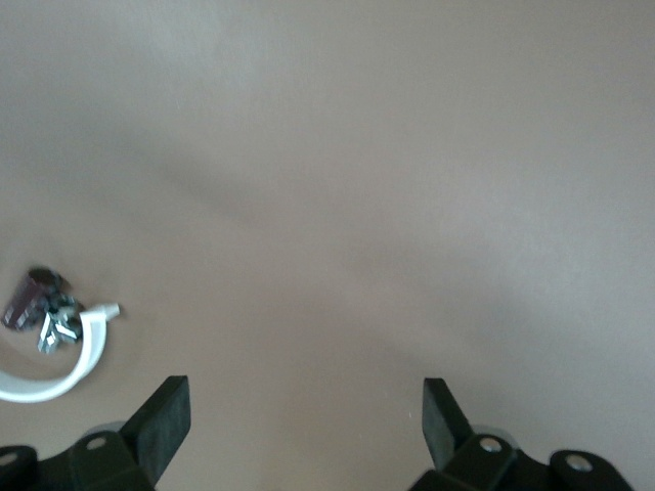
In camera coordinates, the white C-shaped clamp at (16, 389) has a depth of 0.41 m.
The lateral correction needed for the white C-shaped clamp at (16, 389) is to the left.
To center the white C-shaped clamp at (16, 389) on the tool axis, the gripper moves 0.32 m left and 0.10 m down.
